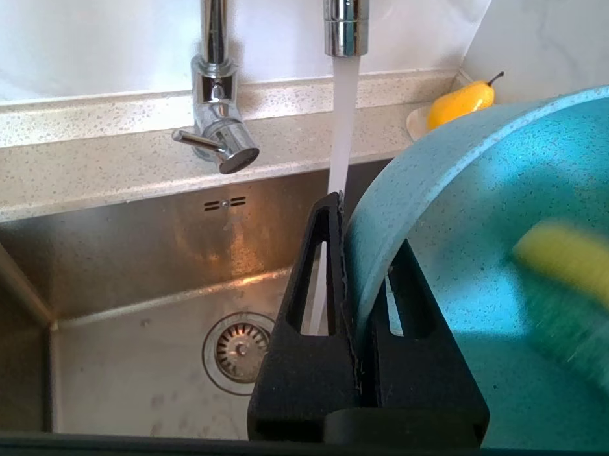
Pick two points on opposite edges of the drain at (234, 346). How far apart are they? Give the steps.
Physical size ≈ 10.5 cm
Edges: (221, 388), (246, 312)
Apparent size = sqrt((246 - 221)^2 + (388 - 312)^2) = 80 px
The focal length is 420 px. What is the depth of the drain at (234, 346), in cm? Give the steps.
Distance from the camera = focal length * physical size / apparent size = 420 * 10.5 / 80 = 55.1 cm
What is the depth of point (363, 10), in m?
0.223
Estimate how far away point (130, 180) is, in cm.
44.4
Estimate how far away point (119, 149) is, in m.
0.467
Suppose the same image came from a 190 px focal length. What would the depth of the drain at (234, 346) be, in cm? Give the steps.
Distance from the camera = focal length * physical size / apparent size = 190 * 10.5 / 80 = 24.9 cm
